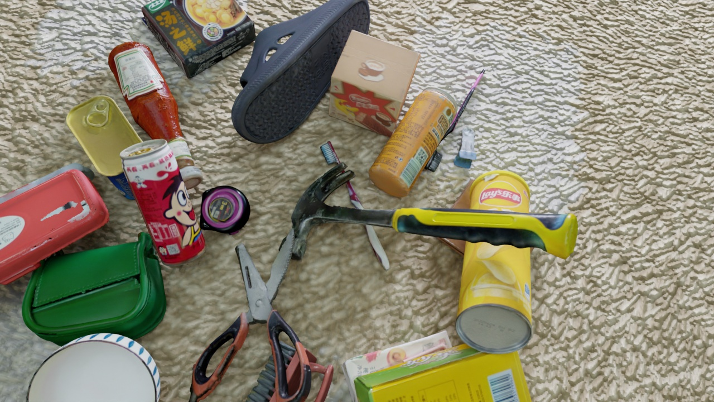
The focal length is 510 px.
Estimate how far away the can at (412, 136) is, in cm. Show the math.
Edges: (445, 92), (382, 190)
Real size: about 15.1 cm
Apparent size = sqrt((445 - 382)^2 + (190 - 92)^2) = 117 px
Depth = focal length * real size / apparent size = 510 * 15.1 / 117 = 65.8 cm
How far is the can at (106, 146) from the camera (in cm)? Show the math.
Edges: (71, 109), (134, 198)
Real size: about 12.9 cm
Apparent size = sqrt((134 - 71)^2 + (198 - 109)^2) = 109 px
Depth = focal length * real size / apparent size = 510 * 12.9 / 109 = 60.4 cm
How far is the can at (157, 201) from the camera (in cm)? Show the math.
Edges: (141, 142), (189, 260)
Real size: about 14.0 cm
Apparent size = sqrt((189 - 141)^2 + (260 - 142)^2) = 127 px
Depth = focal length * real size / apparent size = 510 * 14.0 / 127 = 56.2 cm
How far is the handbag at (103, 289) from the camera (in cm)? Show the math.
Edges: (22, 300), (166, 300)
Real size: about 15.9 cm
Apparent size = 166 - 22 = 144 px
Depth = focal length * real size / apparent size = 510 * 15.9 / 144 = 56.3 cm
